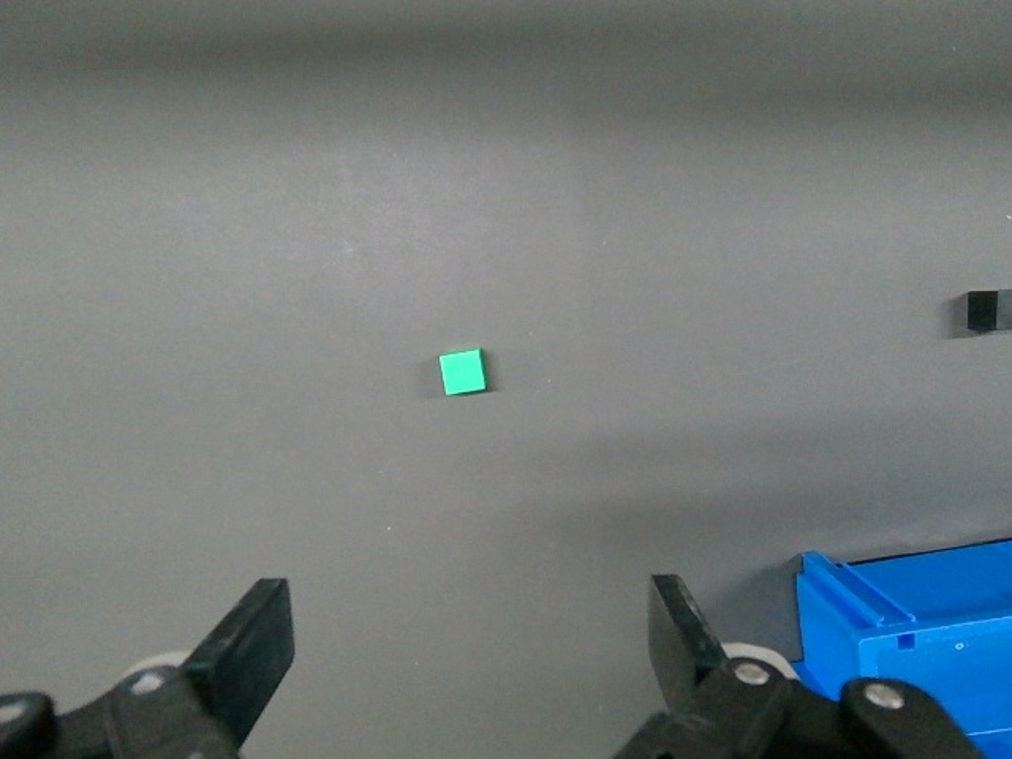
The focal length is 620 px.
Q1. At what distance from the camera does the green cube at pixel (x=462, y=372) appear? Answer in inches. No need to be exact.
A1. 21 in.

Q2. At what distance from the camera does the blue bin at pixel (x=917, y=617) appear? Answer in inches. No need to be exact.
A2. 19 in.

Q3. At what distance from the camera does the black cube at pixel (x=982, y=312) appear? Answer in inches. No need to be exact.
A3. 22 in.

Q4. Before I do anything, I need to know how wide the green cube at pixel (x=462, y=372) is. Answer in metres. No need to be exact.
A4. 0.04 m.

